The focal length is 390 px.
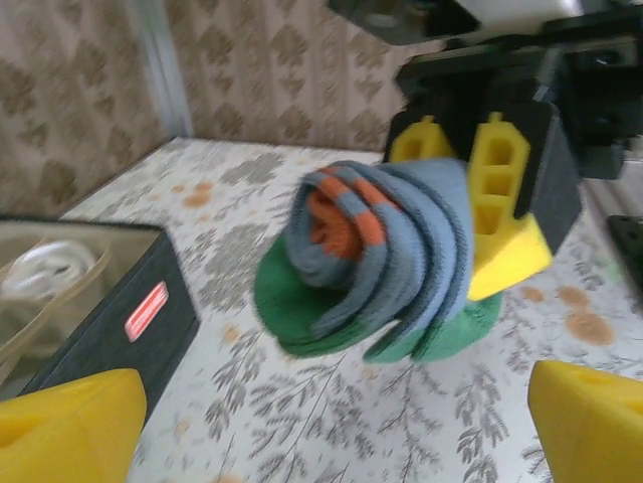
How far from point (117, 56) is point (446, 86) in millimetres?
690

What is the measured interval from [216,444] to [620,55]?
311 mm

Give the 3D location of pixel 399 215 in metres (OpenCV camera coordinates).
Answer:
(0.021, -0.007, 0.112)

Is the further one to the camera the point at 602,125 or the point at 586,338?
the point at 586,338

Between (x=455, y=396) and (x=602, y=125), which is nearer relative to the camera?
(x=602, y=125)

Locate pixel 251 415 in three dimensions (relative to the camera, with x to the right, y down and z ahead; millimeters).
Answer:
(-56, 132, 298)

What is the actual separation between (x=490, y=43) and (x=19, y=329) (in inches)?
13.31

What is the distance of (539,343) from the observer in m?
0.342

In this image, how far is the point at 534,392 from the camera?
9.0 cm

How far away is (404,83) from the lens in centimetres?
17.4

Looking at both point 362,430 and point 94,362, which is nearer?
point 94,362

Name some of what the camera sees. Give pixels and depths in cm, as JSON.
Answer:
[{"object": "small red-orange tag", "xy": [146, 310], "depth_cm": 28.9}]

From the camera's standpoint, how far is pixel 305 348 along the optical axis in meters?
0.114

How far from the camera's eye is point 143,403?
9.6 centimetres

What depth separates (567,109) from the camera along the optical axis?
14.2 centimetres

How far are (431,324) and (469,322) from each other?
2.4cm

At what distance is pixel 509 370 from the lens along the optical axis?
32.1cm

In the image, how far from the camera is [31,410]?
73 millimetres
